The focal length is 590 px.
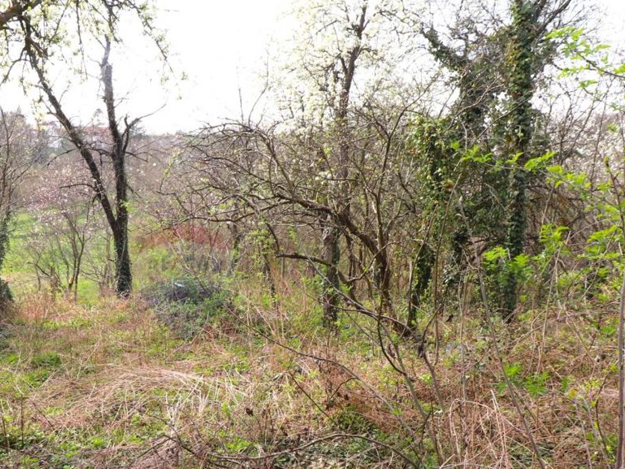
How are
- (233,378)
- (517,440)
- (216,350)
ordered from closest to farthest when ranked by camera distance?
(517,440), (233,378), (216,350)

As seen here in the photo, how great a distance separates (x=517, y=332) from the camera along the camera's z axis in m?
6.76

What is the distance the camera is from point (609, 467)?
403 cm

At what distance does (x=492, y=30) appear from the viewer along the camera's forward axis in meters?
11.3

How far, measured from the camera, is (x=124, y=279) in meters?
14.1

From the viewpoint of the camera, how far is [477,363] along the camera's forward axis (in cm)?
486

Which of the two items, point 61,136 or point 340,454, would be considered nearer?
point 340,454

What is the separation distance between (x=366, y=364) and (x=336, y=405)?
4.53ft

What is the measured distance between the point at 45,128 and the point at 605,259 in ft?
28.9

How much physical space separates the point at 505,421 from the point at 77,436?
395 centimetres

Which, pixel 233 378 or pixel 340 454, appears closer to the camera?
pixel 340 454

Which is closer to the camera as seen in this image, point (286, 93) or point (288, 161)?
point (288, 161)

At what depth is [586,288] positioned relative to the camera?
5.78 meters

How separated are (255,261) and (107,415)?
6673mm

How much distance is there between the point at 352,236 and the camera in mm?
10104

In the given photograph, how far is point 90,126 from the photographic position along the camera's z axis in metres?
15.1

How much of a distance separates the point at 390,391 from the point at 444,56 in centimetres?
738

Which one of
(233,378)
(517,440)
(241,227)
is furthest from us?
(241,227)

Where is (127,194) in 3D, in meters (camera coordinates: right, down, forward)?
(-4.79, -1.03, 14.74)

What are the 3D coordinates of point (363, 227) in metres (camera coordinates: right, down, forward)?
(0.70, -0.08, 9.30)

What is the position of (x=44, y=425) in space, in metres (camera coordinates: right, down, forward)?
(-2.80, 2.01, 5.64)

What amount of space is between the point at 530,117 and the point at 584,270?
5317mm

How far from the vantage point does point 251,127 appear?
7.58 metres
